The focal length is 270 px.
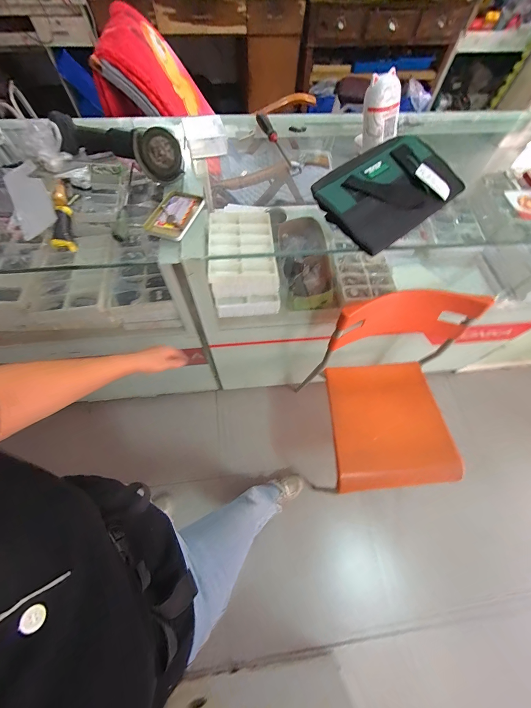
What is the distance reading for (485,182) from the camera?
0.919 metres

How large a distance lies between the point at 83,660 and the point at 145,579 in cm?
7.6

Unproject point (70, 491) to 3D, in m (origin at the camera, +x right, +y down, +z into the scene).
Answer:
(-0.225, 0.159, 0.315)

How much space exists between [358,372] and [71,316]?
2.804ft

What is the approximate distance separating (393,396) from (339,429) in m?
0.214

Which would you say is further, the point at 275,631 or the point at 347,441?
the point at 275,631

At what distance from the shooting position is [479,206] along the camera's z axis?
958 millimetres

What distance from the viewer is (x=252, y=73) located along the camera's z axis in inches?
74.39

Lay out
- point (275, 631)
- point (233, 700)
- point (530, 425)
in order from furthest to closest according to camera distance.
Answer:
1. point (530, 425)
2. point (275, 631)
3. point (233, 700)

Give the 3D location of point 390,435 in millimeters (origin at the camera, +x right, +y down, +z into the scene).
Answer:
(397, 257, 866)

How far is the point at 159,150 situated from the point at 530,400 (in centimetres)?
196.1

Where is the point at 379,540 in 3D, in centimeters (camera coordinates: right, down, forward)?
(55.8, 91.8, 133.9)

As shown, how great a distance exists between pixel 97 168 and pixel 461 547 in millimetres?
2105

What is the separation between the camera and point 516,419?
1.443m

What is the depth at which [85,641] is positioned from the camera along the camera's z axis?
0.925 ft

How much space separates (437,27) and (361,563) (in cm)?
317.1

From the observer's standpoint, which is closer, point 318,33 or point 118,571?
point 118,571

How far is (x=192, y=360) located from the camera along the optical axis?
3.167ft

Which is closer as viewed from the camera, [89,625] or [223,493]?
[89,625]

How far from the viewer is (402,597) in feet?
3.651

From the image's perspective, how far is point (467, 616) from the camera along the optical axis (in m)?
1.014

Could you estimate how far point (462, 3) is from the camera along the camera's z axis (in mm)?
1674

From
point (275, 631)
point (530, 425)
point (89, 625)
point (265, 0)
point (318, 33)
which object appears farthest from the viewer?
point (318, 33)
